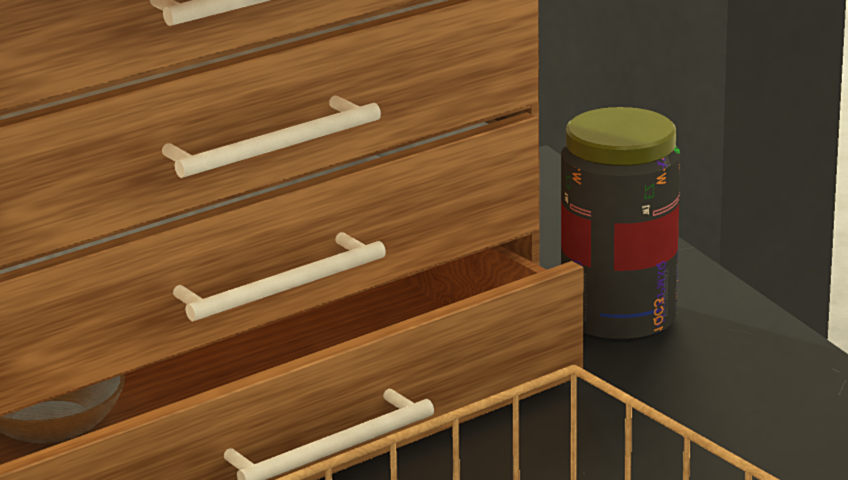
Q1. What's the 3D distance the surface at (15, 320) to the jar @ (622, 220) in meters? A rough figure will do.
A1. 0.5 meters

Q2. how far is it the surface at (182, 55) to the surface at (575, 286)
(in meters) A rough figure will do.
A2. 0.3 meters

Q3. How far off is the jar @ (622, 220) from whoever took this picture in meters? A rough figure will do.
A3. 1.6 meters

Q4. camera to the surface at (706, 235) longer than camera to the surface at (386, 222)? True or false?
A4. true

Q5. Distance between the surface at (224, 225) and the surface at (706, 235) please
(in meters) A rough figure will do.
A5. 1.6 meters

